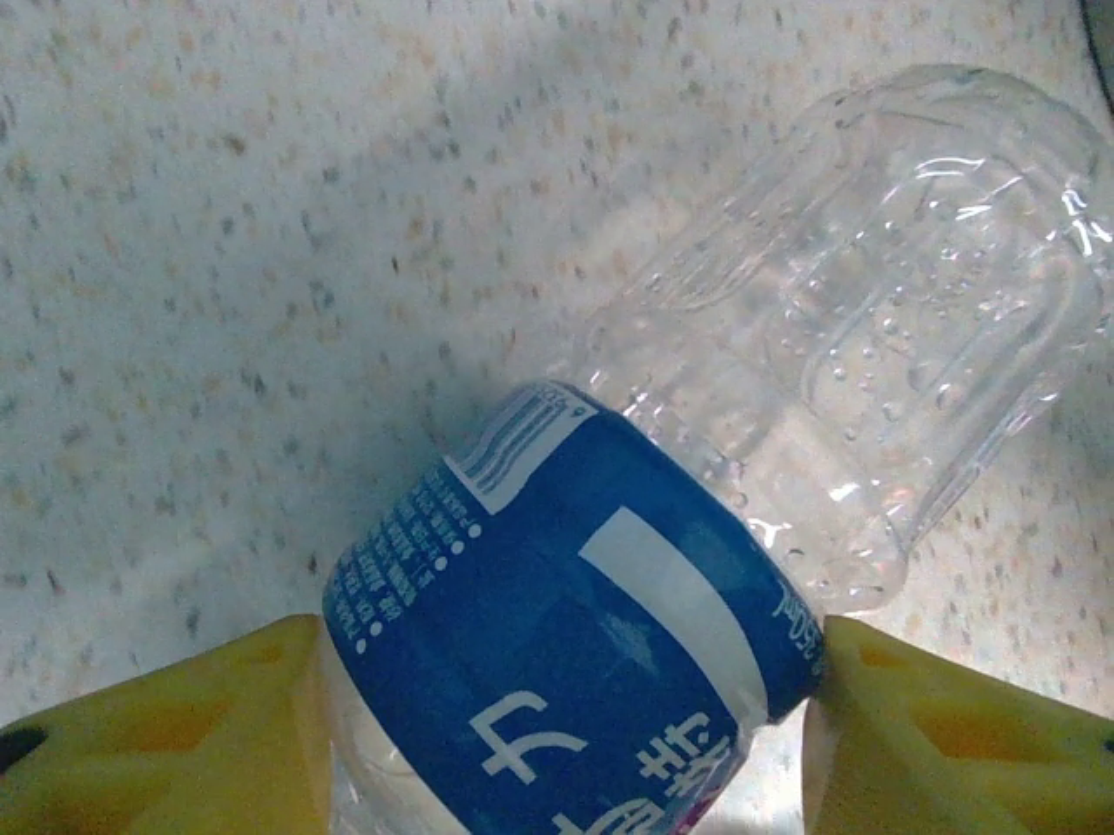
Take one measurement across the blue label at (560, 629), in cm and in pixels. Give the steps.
Physical size ≈ 5.2 cm
Opposite edges: (423, 479), (711, 793)
Apparent size = sqrt((711 - 423)^2 + (793 - 479)^2) = 426 px
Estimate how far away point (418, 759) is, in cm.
7.4
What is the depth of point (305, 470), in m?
0.129
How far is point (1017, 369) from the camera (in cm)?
15.4
